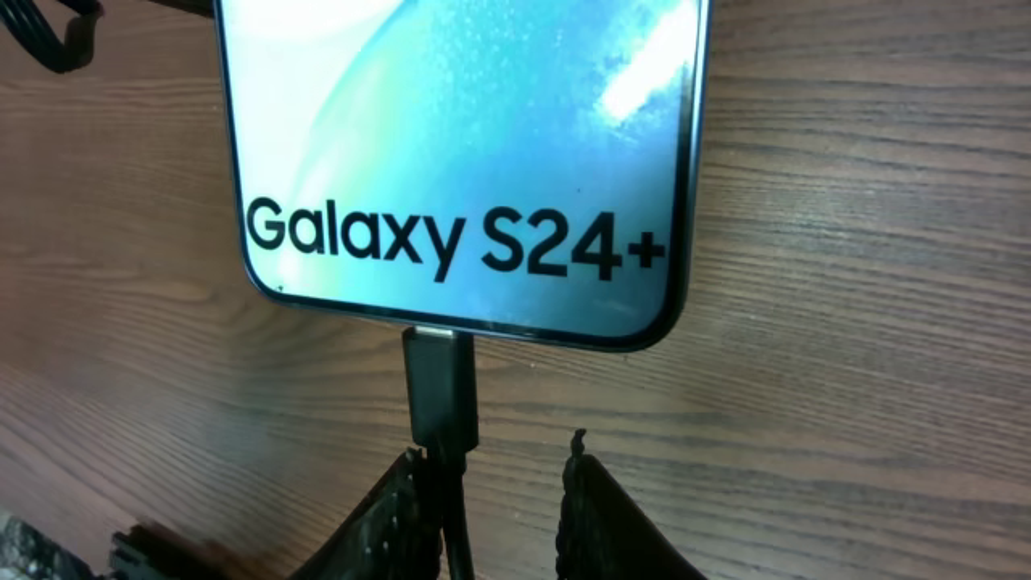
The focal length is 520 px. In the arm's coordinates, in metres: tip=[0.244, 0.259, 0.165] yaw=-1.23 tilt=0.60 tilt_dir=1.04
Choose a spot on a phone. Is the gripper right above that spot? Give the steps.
Phone: at (467, 131)
Going straight down, the gripper lands at: (656, 365)
Error right in the image: about 0.005 m, ignoring height (the point only appears left of the landing spot because of the viewpoint)
Error up in the image: about 0.056 m
Image right, in the arm's axes = (cos(yaw), sin(yaw)) = (cos(-1.23), sin(-1.23)) = (0.334, -0.942)
Image up, in the arm's axes = (-sin(yaw), cos(yaw)) = (0.942, 0.334)
Move = error right * image right + error up * image up = 0.005 * (0.334, -0.942) + 0.056 * (0.942, 0.334) = (0.054, 0.014) m
Goal = tip + move = (0.244, 0.259) + (0.054, 0.014) = (0.298, 0.273) m
Distance to move = sqrt(0.054^2 + 0.014^2) = 0.056 m
Lined up (within 0.02 m)? 0.056 >= 0.02, so no
